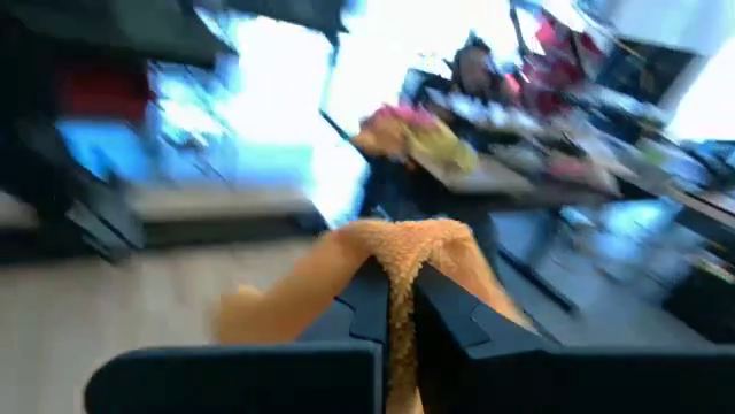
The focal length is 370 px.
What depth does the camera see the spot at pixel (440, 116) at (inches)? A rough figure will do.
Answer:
About 50in.
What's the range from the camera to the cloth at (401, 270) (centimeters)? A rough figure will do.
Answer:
About 9cm.
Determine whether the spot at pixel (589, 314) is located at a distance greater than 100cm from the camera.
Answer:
Yep.
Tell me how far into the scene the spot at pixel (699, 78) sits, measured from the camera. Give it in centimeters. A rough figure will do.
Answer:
About 265cm.
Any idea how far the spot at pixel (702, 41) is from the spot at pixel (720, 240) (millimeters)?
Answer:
About 1416mm.
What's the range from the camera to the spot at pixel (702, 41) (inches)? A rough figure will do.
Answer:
About 104in.
